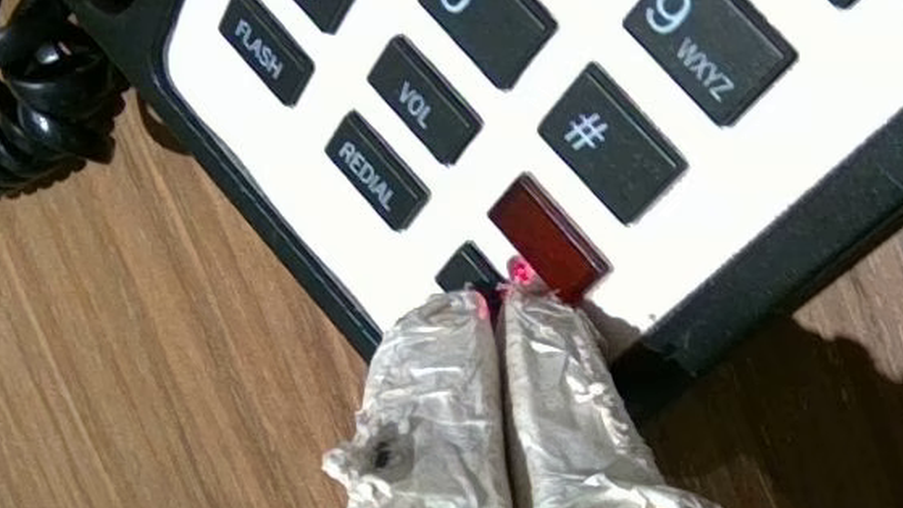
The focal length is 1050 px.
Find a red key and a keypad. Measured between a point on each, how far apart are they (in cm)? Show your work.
Red key: pixel (549, 239), depth ≈ 12.1 cm
Keypad: pixel (497, 15), depth ≈ 11.4 cm
Difference in the image plane ≈ 2.4 cm
Depth difference = 12.1 - 11.4 = 0.7 cm
Straight-line distance = sqrt(difference in the image plane^2 + depth difference^2) = sqrt(2.4^2 + 0.7^2) = 2.5 cm
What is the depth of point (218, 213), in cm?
19.9
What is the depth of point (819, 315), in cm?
14.1
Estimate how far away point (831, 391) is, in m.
0.143
